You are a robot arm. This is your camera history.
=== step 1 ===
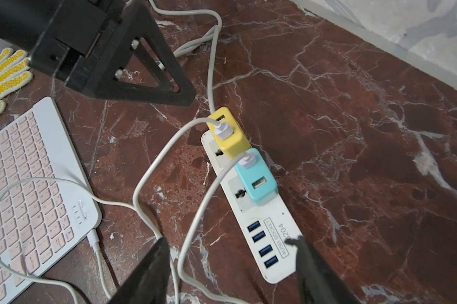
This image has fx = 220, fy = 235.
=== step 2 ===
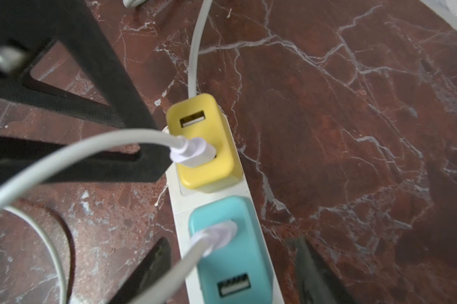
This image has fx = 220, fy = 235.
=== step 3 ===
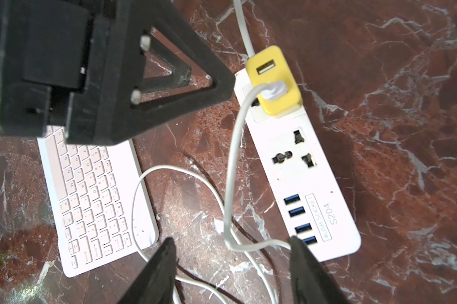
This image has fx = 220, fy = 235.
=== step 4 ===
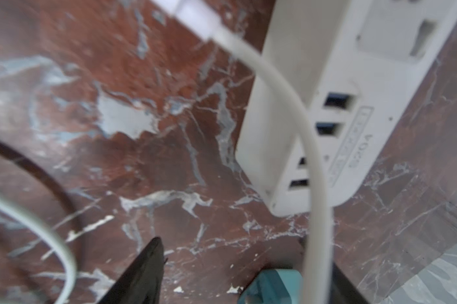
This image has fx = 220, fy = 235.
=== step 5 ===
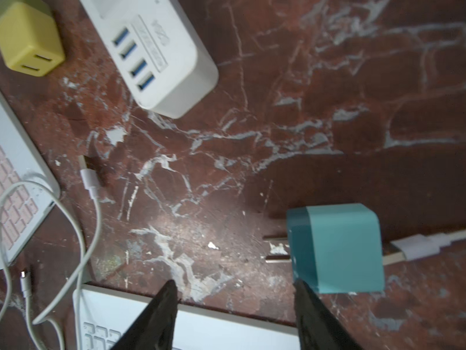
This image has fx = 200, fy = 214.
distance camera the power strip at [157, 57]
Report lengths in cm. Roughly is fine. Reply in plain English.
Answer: The camera is 11 centimetres from the power strip at [157, 57].
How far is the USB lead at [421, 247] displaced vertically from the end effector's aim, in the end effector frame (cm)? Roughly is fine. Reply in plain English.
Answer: It's 1 centimetre up.
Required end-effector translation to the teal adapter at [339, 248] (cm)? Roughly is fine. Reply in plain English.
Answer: 5 centimetres right, 1 centimetre up and 1 centimetre forward, gripper frame.
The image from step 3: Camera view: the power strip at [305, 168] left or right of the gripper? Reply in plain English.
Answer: Hmm, right.
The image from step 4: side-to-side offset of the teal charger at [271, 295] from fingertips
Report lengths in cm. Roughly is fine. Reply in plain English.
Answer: Maybe 3 centimetres right.
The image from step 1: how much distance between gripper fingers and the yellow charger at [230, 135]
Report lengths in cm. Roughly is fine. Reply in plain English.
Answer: Looks like 12 centimetres.
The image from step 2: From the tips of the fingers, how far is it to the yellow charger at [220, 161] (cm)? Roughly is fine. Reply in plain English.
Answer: approx 3 centimetres
